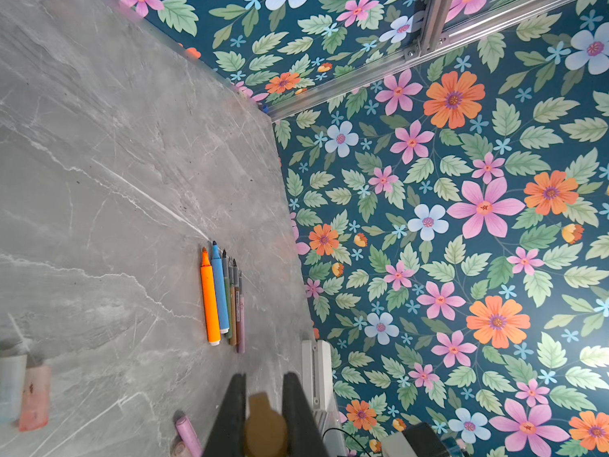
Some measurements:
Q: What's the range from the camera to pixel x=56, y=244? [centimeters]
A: It's about 19.3cm away.
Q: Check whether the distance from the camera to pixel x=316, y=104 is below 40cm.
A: No
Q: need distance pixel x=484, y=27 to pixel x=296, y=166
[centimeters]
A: I get 49.8cm.
